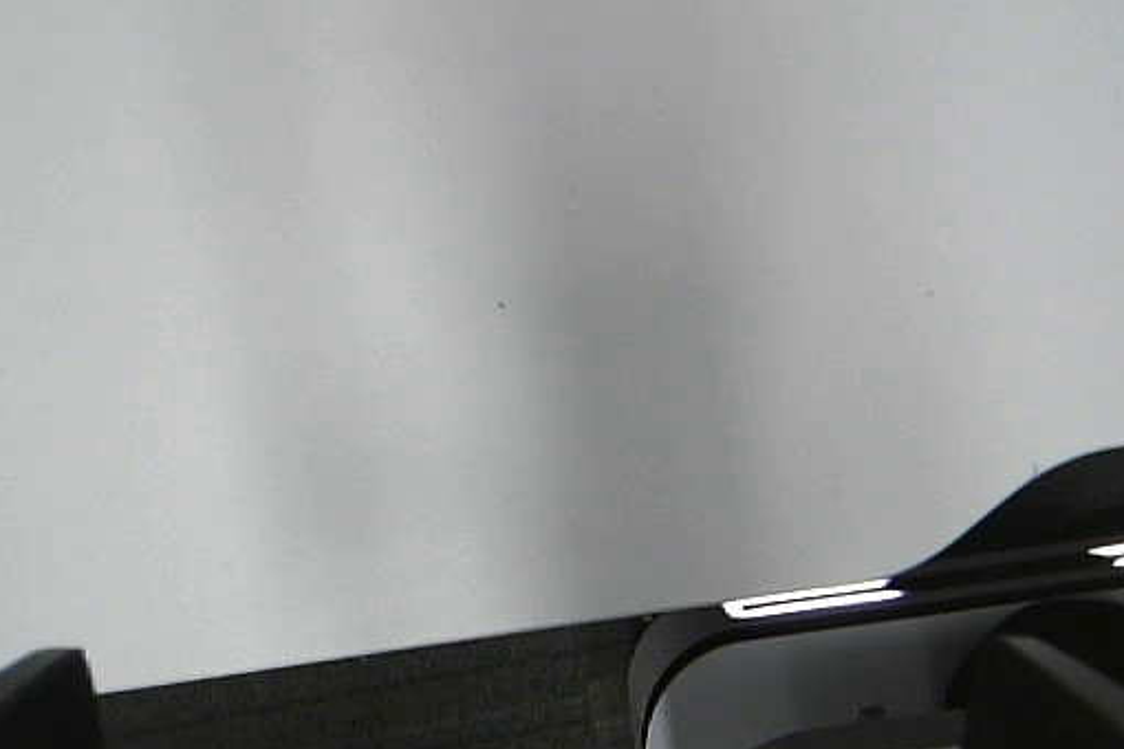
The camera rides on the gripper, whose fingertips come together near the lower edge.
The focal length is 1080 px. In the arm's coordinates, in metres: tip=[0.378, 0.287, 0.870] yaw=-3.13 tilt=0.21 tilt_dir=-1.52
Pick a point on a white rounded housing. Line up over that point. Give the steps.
White rounded housing: pixel (814, 734)
Spot straight below the gripper: (536, 489)
Error right in the image ~ 0.115 m
Error up in the image ~ -0.131 m
Image right, in the arm's axes = (cos(yaw), sin(yaw)) = (cos(-3.13), sin(-3.13)) = (-1.000, -0.012)
Image up, in the arm's axes = (-sin(yaw), cos(yaw)) = (0.012, -1.000)
Move = error right * image right + error up * image up = 0.115 * (-1.000, -0.012) + (-0.131) * (0.012, -1.000) = (-0.117, 0.130) m
Target = tip + move = (0.378, 0.287) + (-0.117, 0.130) = (0.261, 0.417) m
Length of the move = sqrt((-0.117)**2 + 0.130**2) = 0.175 m
Lined up to begin with (within 0.02 m)? 0.175 >= 0.02, so no
